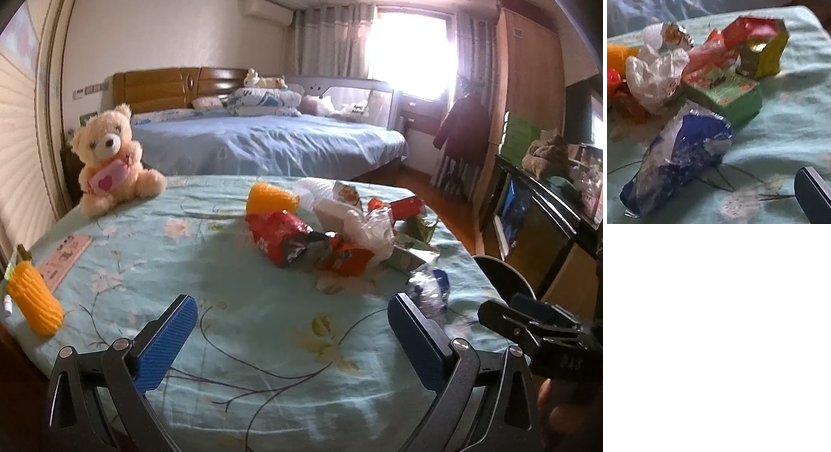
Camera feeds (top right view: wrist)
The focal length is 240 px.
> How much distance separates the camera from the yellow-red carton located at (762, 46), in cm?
26.9 cm.
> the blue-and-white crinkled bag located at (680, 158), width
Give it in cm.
4.3 cm.
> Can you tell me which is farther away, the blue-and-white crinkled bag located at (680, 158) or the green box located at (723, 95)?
The green box.
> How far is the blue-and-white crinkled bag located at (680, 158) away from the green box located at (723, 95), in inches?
3.4 in.
